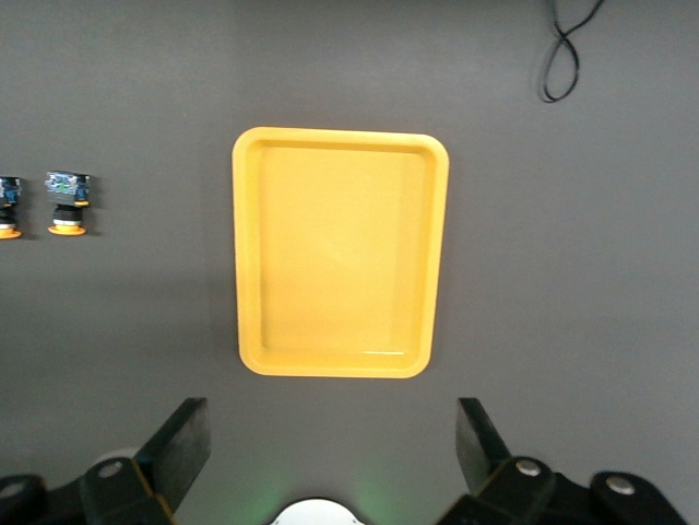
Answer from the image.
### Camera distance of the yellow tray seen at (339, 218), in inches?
22.3 in.

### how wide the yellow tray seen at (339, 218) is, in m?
0.266 m.

